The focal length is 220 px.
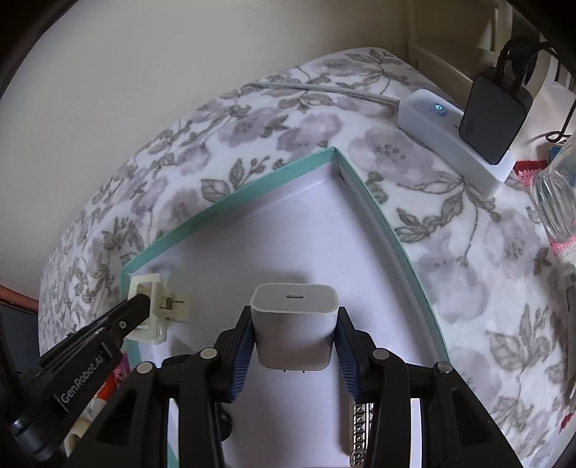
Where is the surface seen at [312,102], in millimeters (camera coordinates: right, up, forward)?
(24, 174, 210)

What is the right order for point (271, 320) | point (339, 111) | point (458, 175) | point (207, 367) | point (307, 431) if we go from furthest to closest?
point (339, 111) → point (458, 175) → point (307, 431) → point (271, 320) → point (207, 367)

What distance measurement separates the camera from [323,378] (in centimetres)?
12.8

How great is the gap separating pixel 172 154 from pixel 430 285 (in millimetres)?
334

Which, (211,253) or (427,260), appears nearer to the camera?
(427,260)

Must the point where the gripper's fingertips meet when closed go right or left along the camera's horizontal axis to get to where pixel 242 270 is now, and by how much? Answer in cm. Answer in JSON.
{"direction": "left", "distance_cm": 3.9}

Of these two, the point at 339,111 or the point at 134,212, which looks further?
the point at 134,212

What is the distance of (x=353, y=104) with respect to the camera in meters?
0.19

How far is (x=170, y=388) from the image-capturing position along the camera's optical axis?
0.196ft

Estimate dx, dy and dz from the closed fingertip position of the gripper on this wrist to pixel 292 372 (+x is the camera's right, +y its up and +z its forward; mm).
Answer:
(-1, -43, 5)

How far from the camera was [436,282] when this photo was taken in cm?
12.7

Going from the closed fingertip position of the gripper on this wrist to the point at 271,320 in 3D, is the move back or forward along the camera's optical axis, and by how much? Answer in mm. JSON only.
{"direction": "back", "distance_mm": 33}

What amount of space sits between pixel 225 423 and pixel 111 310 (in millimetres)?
116

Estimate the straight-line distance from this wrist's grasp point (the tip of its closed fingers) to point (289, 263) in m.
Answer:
0.04

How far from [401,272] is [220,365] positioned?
11.2cm

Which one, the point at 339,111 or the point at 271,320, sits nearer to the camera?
the point at 271,320

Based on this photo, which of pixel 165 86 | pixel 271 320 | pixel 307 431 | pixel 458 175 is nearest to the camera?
pixel 271 320

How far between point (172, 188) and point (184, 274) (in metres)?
0.12

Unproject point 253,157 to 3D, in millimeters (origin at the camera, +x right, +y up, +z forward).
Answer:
(-39, 96, 206)

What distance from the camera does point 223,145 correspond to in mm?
226

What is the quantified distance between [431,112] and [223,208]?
198mm

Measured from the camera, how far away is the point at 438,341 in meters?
0.10

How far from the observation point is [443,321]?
0.12 metres

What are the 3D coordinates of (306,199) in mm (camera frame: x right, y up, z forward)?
(12, 42, 170)

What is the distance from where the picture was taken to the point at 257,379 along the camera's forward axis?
139 mm

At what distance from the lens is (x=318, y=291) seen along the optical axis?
110 millimetres

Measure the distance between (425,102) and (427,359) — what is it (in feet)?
0.69
